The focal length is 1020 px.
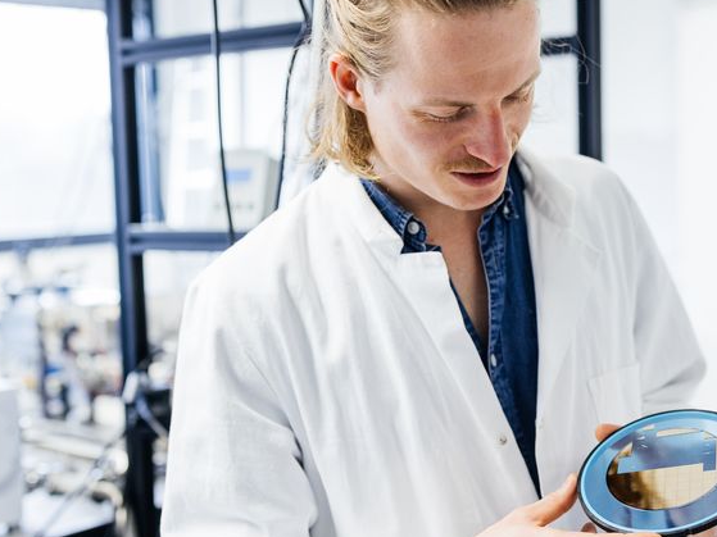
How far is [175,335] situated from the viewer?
2.34m

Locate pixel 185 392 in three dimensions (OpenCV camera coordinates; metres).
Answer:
(-0.18, 0.13, 1.06)

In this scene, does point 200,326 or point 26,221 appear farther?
point 26,221

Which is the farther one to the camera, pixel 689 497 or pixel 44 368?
pixel 44 368

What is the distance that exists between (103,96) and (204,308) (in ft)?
10.6

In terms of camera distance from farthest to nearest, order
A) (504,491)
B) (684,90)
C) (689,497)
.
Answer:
(684,90) > (504,491) > (689,497)

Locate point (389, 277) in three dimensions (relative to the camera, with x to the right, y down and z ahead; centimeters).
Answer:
(3, 1, 108)

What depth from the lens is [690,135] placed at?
3.15m

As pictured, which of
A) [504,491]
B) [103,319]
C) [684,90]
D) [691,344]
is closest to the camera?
[504,491]

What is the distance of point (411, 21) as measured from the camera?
3.32 ft

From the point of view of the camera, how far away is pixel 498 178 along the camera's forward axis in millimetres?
1054

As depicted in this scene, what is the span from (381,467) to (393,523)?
6 centimetres

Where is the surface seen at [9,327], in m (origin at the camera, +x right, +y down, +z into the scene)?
(-0.85, 0.14, 2.46)

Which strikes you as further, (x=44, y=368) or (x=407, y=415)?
(x=44, y=368)

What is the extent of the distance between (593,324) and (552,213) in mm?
136

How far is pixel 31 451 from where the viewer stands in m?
2.35

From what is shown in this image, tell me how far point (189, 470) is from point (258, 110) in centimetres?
332

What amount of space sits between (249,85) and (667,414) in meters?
3.54

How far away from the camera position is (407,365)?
3.46ft

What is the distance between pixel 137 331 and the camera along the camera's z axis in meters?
1.92

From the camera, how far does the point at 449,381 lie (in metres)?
1.05

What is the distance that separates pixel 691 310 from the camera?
3.21 metres

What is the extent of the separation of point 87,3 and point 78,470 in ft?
8.60
